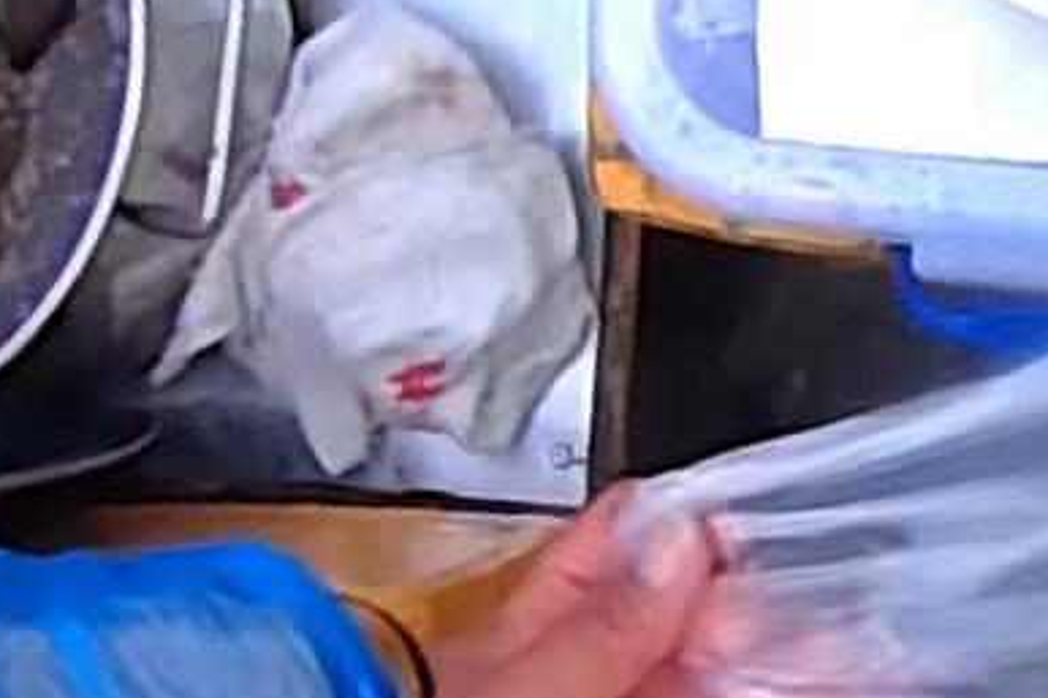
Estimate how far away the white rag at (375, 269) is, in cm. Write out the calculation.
Endpoints: (499, 85), (311, 460)
Actual size ≈ 16.8 cm
Size in pixels = √((499 - 311)² + (460 - 85)²) = 419 px
Focal length ≈ 2030 px
Distance from the camera = focal length × actual size / size in pixels = 2030 × 16.8 / 419 = 81.4 cm
